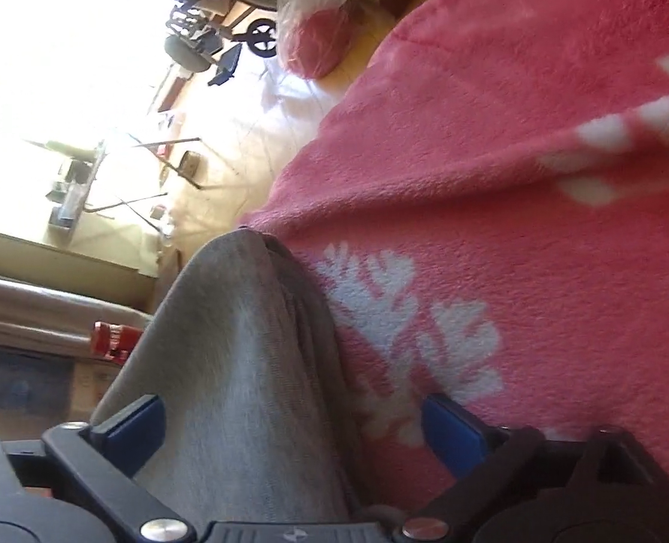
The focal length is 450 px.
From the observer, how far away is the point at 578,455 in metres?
0.078

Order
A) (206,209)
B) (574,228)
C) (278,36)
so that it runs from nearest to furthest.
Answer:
(574,228), (278,36), (206,209)

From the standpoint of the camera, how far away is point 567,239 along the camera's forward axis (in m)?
0.108

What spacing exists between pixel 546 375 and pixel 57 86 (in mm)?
3073

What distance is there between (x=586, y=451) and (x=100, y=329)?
0.889m

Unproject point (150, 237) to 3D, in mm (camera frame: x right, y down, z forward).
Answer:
(-905, -176, 2089)

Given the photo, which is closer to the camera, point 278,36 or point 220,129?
point 278,36

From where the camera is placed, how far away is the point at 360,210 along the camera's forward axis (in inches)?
6.70

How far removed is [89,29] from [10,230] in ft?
4.762

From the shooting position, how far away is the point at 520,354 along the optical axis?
112 mm

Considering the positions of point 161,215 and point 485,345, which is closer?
point 485,345

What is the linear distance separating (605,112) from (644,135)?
0.61 inches

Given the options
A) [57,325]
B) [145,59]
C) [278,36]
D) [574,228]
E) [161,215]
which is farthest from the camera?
[145,59]

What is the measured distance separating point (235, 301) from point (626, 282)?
0.128 metres

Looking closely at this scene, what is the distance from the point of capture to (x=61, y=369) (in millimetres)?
1532

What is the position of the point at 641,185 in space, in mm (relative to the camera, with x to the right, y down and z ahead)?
(78, -23, 93)

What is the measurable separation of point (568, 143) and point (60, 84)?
10.013 feet

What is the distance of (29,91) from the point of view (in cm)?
216.1

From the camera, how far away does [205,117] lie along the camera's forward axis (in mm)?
2105

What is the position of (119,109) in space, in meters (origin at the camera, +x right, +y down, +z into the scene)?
(-1.385, -1.083, 2.569)

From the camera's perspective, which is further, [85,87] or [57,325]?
[85,87]

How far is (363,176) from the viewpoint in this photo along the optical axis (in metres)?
0.176

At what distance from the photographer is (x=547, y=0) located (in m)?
0.124
